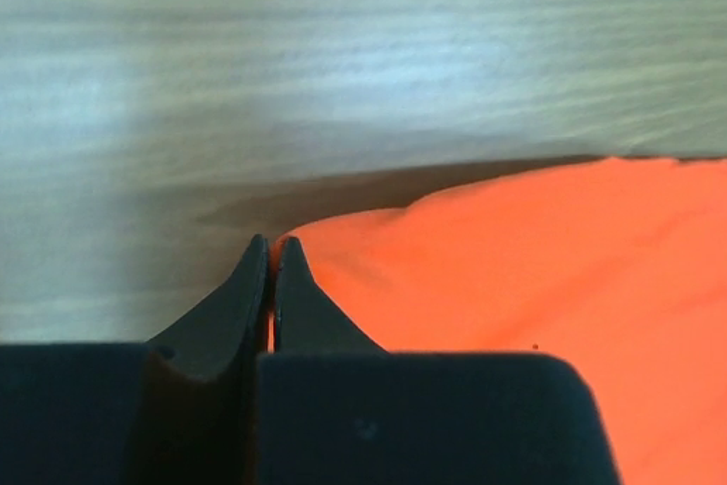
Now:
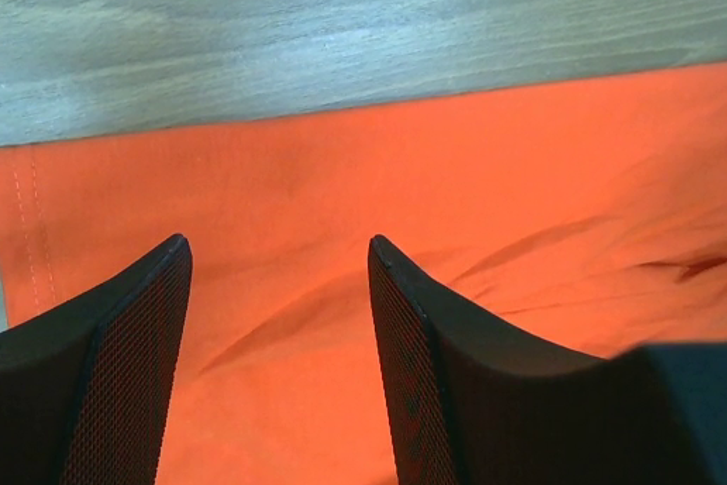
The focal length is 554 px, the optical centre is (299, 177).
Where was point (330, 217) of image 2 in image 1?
hidden
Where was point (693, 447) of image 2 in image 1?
on the gripper
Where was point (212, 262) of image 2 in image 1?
hidden
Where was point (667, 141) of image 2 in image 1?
out of view
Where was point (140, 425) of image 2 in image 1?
on the gripper
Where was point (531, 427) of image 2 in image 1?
on the gripper
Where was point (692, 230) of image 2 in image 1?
out of view
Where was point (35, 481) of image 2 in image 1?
on the gripper
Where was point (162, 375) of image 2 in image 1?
on the gripper
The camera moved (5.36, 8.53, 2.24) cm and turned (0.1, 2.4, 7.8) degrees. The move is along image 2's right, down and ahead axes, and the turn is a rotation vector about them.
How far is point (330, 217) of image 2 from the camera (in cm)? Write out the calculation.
In image 1: hidden, so can't triangulate
Estimated depth ≈ 24.1 cm
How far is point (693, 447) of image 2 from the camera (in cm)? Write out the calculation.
In image 1: it moves with the camera, so can't triangulate
Estimated depth ≈ 3.1 cm
